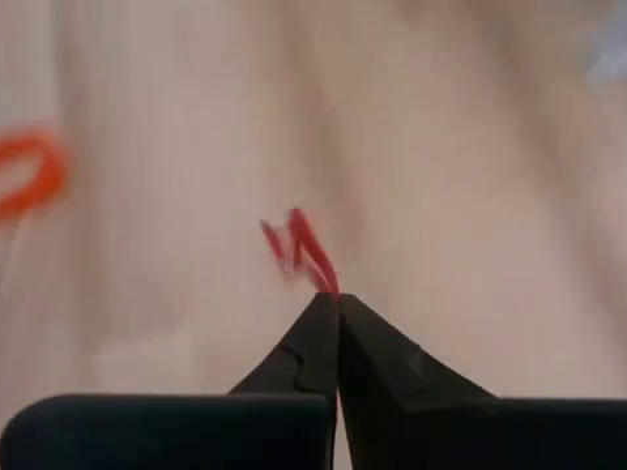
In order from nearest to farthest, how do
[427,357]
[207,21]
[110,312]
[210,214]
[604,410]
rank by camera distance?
1. [604,410]
2. [427,357]
3. [110,312]
4. [210,214]
5. [207,21]

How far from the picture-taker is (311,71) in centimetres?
24.1

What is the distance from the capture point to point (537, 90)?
0.852 ft

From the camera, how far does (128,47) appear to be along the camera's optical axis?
229 millimetres

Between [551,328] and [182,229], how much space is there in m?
0.189

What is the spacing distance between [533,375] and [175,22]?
0.870 ft

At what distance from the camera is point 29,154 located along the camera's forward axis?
201 mm

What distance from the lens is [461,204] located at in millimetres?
228

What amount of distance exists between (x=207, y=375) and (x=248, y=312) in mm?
33

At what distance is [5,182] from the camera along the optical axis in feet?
0.640

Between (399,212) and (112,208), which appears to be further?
(399,212)

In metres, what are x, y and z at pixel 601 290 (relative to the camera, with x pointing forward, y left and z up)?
(0.224, -0.150, -0.029)

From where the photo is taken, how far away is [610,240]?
0.234 m

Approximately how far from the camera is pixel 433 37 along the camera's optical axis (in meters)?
0.261

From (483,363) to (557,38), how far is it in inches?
8.50

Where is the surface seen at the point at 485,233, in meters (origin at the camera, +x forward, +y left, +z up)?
(0.224, -0.090, 0.001)

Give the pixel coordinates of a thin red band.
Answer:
[302, 252]

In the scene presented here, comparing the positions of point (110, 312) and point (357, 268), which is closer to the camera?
point (110, 312)
